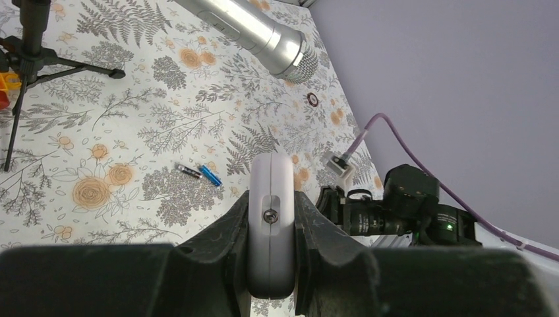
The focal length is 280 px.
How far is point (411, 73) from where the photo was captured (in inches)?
30.21

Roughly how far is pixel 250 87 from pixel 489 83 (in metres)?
0.563

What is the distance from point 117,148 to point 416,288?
0.428 m

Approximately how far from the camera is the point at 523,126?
2.114ft

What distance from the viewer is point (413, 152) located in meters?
0.811

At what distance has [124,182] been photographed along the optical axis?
0.378 meters

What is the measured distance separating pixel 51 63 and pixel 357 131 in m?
0.734

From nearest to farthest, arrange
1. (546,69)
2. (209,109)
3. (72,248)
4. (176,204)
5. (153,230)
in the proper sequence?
(72,248) → (153,230) → (176,204) → (209,109) → (546,69)

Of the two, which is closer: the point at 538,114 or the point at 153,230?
the point at 153,230

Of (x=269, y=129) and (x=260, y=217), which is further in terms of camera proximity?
(x=269, y=129)

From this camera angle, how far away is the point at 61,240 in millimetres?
315

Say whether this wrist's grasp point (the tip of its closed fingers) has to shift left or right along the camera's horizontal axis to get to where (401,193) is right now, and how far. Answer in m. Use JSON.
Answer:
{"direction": "right", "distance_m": 0.168}

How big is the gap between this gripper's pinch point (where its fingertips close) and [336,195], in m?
0.297

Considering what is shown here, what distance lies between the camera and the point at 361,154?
33.02 inches

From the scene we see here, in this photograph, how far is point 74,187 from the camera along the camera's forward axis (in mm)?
338

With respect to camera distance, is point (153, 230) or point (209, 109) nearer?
point (153, 230)

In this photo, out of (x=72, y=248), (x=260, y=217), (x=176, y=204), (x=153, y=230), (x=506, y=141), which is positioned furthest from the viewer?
(x=506, y=141)

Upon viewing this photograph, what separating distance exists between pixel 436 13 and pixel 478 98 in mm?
233

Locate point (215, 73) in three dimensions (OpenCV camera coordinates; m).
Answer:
(-0.126, -0.169, 0.545)

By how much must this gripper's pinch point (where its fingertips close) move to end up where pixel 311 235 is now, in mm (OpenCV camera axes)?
(11, 4, -64)

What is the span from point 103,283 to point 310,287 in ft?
0.136

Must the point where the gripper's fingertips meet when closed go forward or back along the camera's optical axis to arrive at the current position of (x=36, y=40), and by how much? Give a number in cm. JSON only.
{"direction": "forward", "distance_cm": 11.8}

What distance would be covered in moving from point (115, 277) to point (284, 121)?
620mm

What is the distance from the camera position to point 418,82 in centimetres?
76.2

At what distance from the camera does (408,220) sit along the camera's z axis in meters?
0.425

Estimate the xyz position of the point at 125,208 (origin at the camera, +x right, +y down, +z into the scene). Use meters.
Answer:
(-0.204, 0.061, 0.370)

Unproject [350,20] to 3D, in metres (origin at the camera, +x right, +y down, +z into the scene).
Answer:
(0.207, -0.419, 0.837)
